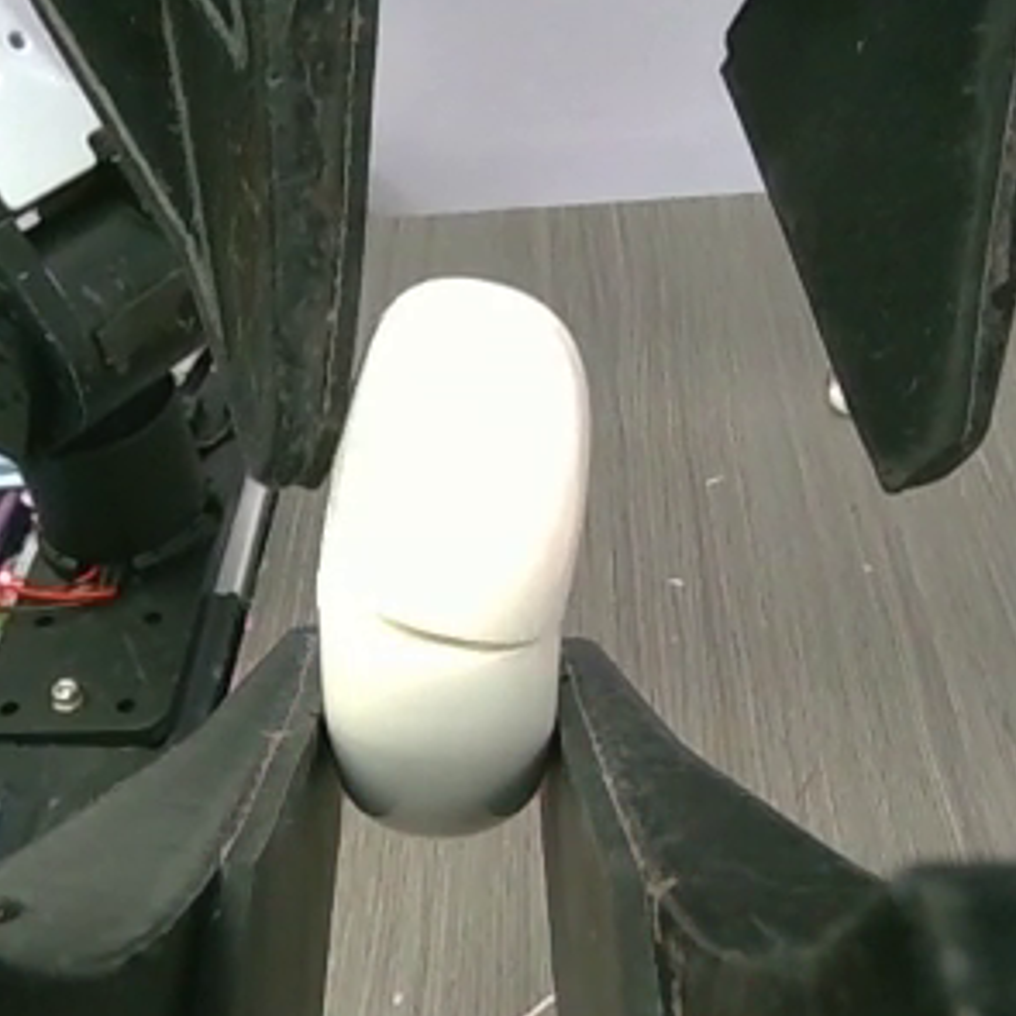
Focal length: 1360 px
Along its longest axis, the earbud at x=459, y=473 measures 5 cm.
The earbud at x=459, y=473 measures 2 cm across.
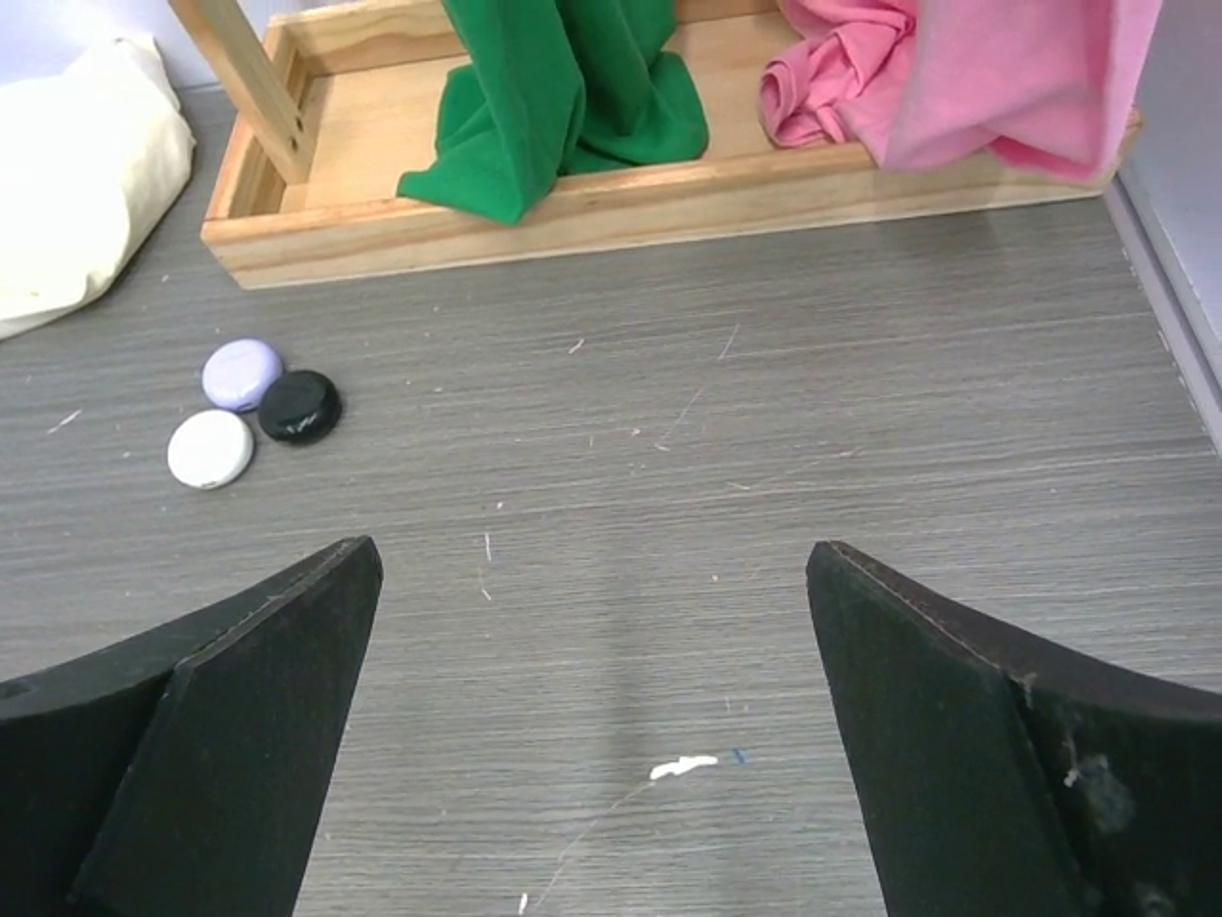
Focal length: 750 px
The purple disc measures 5 cm across.
